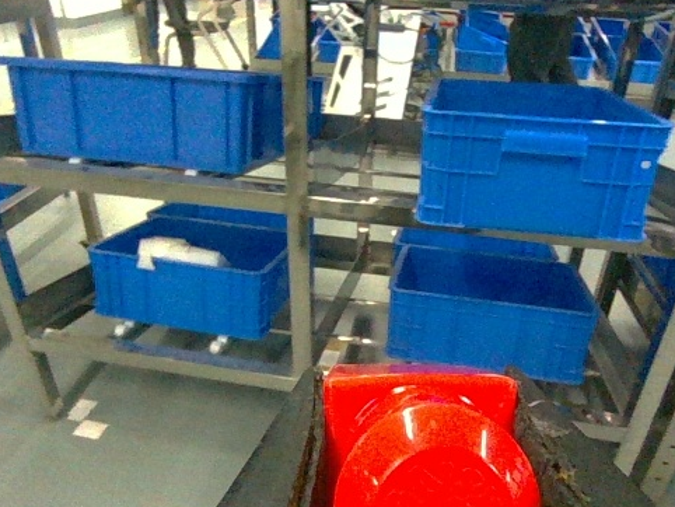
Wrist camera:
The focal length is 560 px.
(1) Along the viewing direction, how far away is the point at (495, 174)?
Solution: Roughly 76.0 centimeters from the viewpoint.
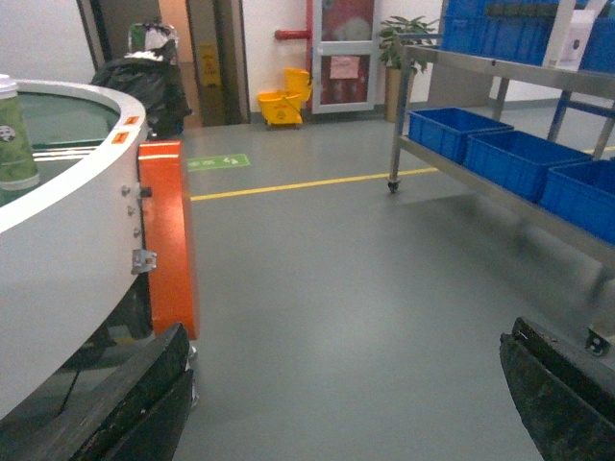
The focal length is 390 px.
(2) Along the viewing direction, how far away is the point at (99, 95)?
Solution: Roughly 125.0 centimeters from the viewpoint.
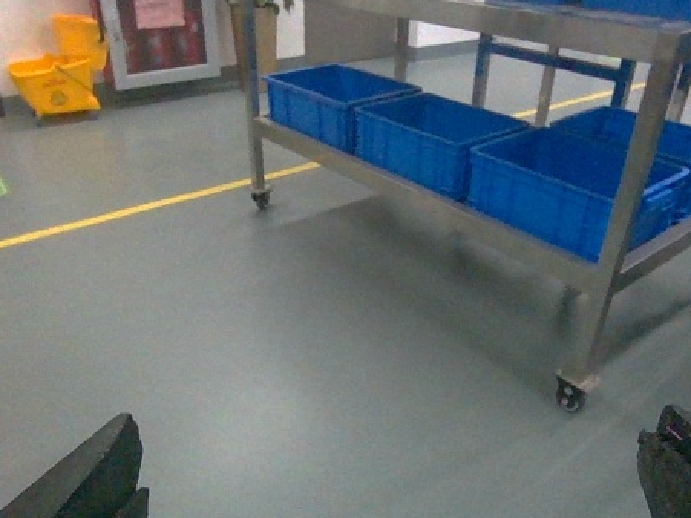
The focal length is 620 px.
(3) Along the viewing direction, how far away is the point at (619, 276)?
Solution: Roughly 136.8 centimeters from the viewpoint.
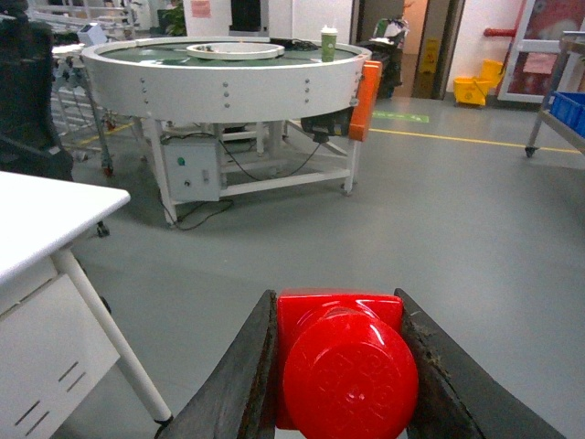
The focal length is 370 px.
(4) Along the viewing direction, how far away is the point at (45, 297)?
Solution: Roughly 73.1 centimeters from the viewpoint.
